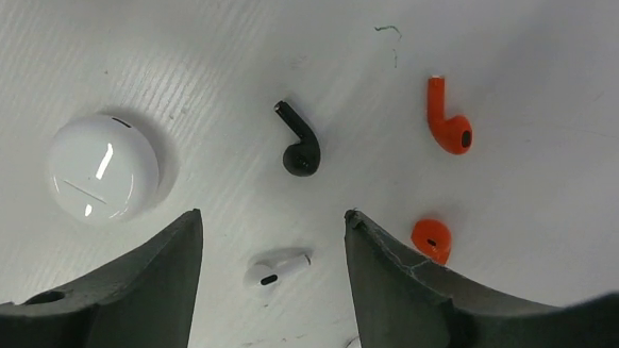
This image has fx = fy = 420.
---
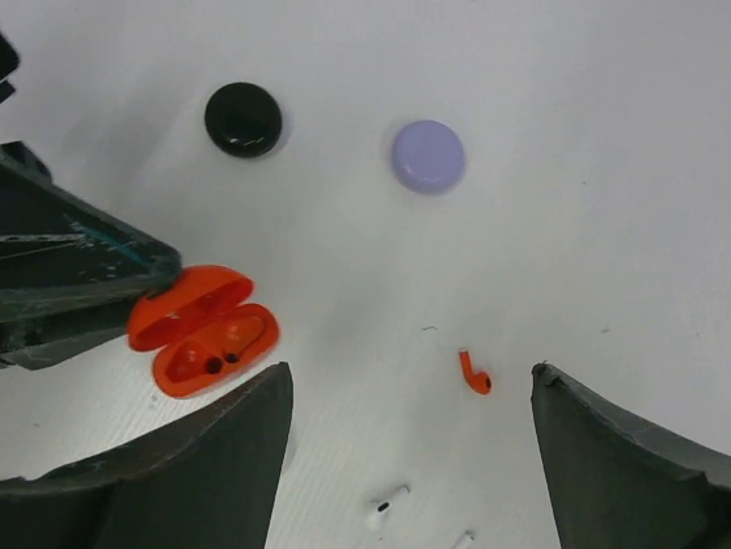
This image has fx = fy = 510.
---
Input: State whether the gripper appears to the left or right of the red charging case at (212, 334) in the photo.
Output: Right.
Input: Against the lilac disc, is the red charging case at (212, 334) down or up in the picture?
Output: Down.
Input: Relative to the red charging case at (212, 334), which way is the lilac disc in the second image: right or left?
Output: Right.
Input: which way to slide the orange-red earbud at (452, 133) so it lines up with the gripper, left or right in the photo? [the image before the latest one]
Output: Left.
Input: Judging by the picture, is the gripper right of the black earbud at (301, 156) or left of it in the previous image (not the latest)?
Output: Left.
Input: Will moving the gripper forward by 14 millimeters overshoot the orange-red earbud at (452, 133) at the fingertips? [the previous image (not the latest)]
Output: Nope.
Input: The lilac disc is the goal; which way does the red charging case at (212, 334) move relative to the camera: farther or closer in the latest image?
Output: Farther.
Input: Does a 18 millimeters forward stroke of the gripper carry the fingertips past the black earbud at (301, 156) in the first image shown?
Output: Nope.
